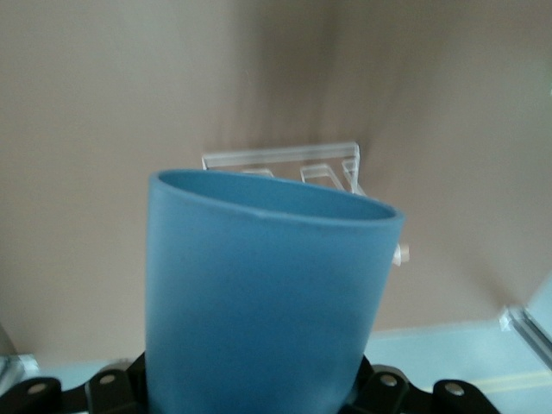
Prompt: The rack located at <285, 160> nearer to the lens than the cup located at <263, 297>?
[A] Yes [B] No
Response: B

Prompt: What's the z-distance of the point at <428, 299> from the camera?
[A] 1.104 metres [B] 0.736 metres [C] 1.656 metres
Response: B

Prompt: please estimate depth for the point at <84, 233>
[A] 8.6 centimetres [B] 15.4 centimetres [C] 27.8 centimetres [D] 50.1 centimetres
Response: D

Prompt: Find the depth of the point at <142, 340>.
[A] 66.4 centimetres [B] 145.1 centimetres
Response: A

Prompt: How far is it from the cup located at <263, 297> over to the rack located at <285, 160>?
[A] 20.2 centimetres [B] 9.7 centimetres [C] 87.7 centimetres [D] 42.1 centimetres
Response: D

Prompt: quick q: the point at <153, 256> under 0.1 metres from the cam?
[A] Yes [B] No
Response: A

